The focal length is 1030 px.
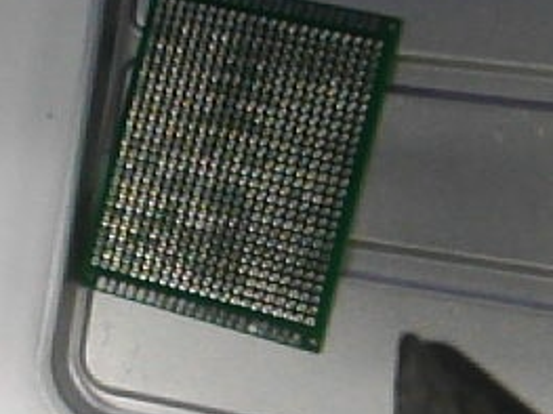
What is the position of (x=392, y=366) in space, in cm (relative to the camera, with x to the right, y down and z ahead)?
(2.6, 3.6, 24.6)

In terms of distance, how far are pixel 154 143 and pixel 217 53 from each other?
0.027 meters

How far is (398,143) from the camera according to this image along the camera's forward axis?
0.247 metres

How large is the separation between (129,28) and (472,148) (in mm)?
86

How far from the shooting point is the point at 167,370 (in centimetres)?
25.1

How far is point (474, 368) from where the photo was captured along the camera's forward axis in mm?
111

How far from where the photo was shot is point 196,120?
0.822 ft

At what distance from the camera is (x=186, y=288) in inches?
9.84

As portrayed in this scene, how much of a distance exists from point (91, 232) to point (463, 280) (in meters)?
0.088

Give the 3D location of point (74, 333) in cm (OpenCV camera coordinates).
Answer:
(-4.9, 3.1, 25.2)

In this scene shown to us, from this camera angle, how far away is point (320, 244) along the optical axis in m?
0.247

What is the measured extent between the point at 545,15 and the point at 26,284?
0.456ft

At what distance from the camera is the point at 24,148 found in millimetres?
259

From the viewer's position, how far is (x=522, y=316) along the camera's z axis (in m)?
0.243

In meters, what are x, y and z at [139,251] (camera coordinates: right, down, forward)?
(-0.033, 0.011, 0.251)

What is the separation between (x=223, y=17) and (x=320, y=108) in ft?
0.106

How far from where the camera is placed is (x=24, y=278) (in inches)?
10.15

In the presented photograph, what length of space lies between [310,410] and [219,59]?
85 millimetres
